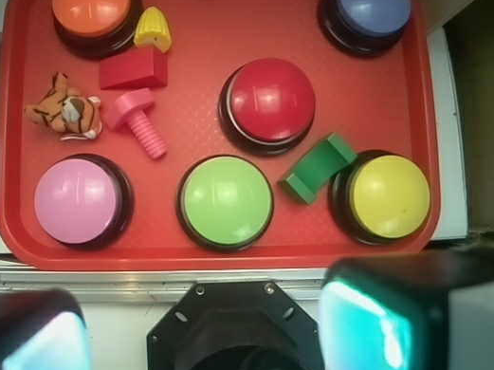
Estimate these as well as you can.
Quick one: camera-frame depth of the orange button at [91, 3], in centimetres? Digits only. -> 25.8
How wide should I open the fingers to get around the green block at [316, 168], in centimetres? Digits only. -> 3.1
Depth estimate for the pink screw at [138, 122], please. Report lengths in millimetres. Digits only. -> 268
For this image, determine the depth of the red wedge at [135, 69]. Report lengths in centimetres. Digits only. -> 27.7
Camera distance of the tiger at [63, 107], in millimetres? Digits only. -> 259
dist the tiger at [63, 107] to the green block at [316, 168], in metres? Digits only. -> 0.226
